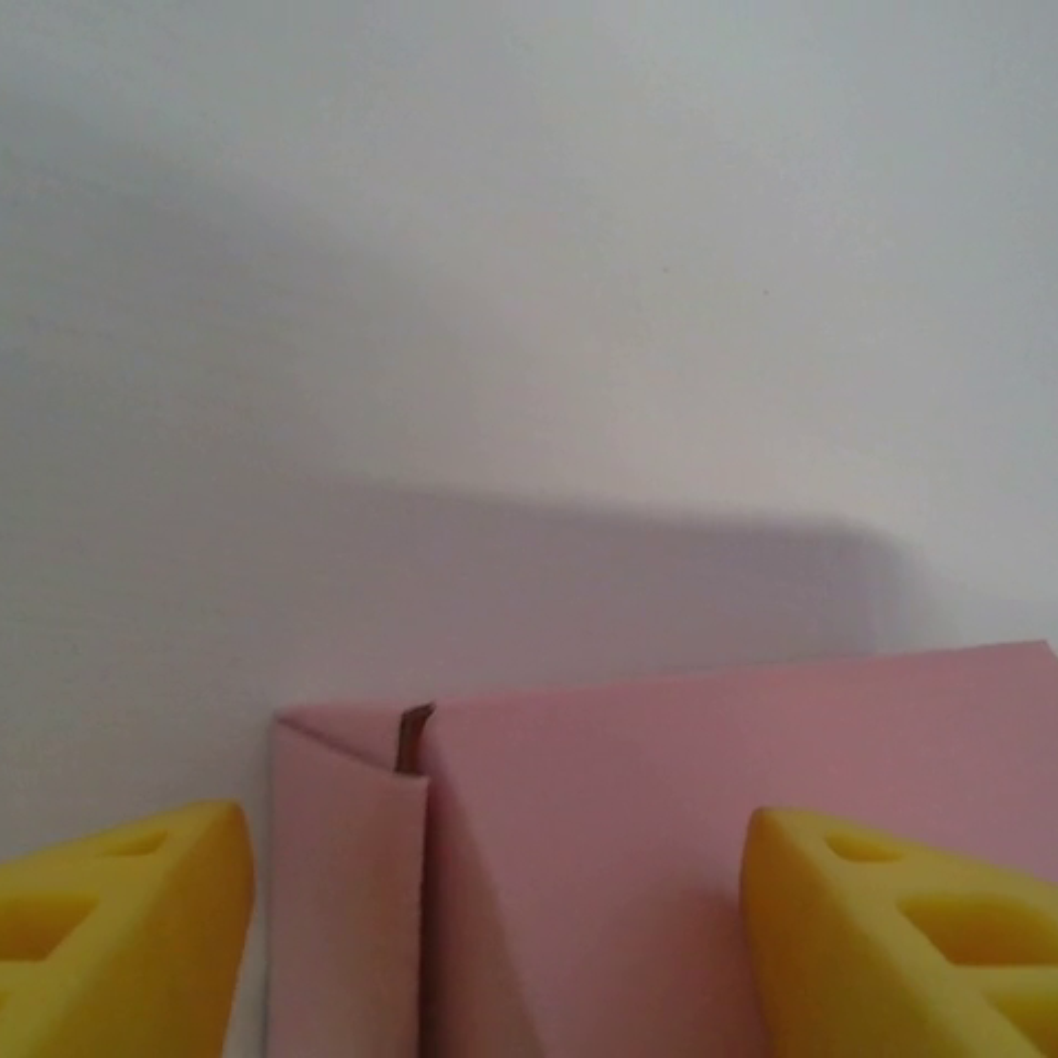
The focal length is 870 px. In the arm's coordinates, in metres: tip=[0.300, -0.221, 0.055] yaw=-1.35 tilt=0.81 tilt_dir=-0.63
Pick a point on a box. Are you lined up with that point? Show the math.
Box: at (726, 838)
Going straight down, the gripper lands at: (515, 849)
Error right in the picture ≈ 0.027 m
Error up in the picture ≈ -0.002 m
Picture right, in the arm's axes = (cos(yaw), sin(yaw)) = (cos(-1.35), sin(-1.35)) = (0.219, -0.976)
Picture up, in the arm's axes = (-sin(yaw), cos(yaw)) = (0.976, 0.219)
Move = error right × picture right + error up × picture up = 0.027 × (0.219, -0.976) + (-0.002) × (0.976, 0.219) = (0.004, -0.027) m
Goal = tip + move = (0.300, -0.221) + (0.004, -0.027) = (0.304, -0.248) m
Distance to move = √(0.004² + (-0.027)²) = 0.027 m
Lined up (within 0.02 m)? 0.027 ≥ 0.02, so no
